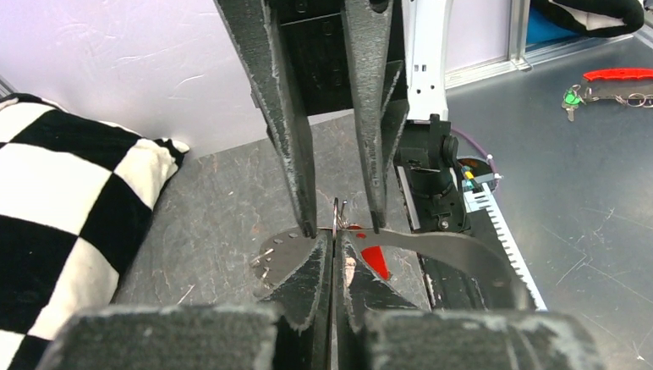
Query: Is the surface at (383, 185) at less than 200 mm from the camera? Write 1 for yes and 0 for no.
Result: 1
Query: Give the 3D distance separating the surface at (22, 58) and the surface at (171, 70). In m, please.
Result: The distance is about 0.273 m.
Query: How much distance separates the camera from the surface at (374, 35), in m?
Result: About 0.129 m.
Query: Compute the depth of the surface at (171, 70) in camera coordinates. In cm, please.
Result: 75.4 cm or so.
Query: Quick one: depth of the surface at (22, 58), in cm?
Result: The surface at (22, 58) sits about 72.5 cm away.
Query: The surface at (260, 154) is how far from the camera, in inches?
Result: About 31.5 in from the camera.
